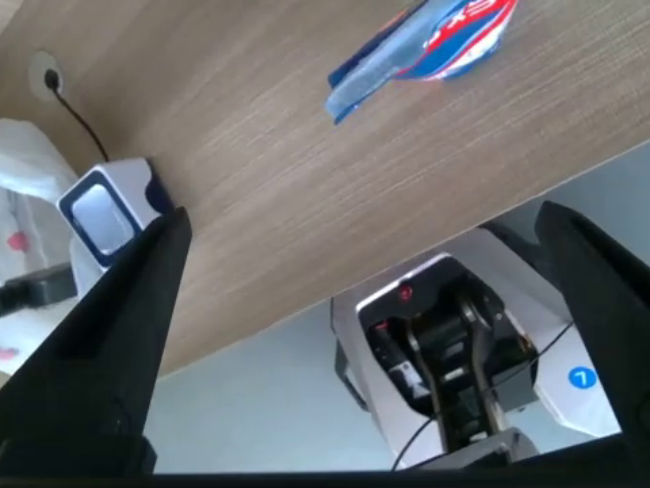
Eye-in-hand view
<question>Range to point (191, 99)? No need to be exact.</question>
<answer>0.47 m.</answer>
<question>how much farther is point (102, 107) compared to point (534, 102)
No need to be exact.</question>
<answer>0.16 m.</answer>
<question>What's the distance from my viewpoint to point (268, 25)? No need to be exact.</question>
<answer>0.42 m.</answer>
<question>Could you work out the distance between point (191, 99) and point (534, 102)? No need to be exact.</question>
<answer>0.33 m.</answer>
<question>Who's closer to the camera, point (57, 76) or point (406, 407)?</question>
<answer>Point (57, 76).</answer>
<question>In three-dimensional space, how far apart are point (57, 76) and point (102, 107)? No need to be exact.</question>
<answer>0.08 m.</answer>
<question>How far does the camera sit from point (95, 236)? No need to be exact.</question>
<answer>0.47 m.</answer>
<question>Estimate how far point (406, 407) lies from point (268, 25) in the physical scene. No need to be exact.</question>
<answer>0.90 m.</answer>
